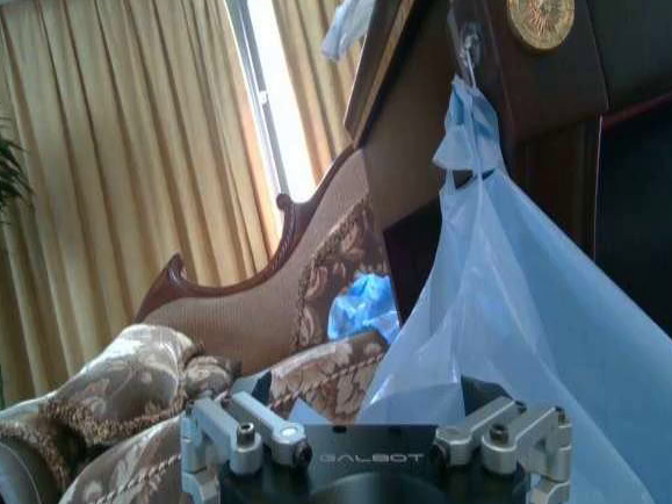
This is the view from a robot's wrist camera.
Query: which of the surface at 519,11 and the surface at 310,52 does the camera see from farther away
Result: The surface at 310,52.
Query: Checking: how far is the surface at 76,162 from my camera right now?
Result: Approximately 2.34 m.
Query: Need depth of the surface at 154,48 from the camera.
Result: Approximately 2.40 m.
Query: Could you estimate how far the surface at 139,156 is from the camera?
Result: Approximately 2.38 m.
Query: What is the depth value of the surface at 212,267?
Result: Approximately 2.46 m.
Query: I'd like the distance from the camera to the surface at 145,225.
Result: Approximately 2.40 m.
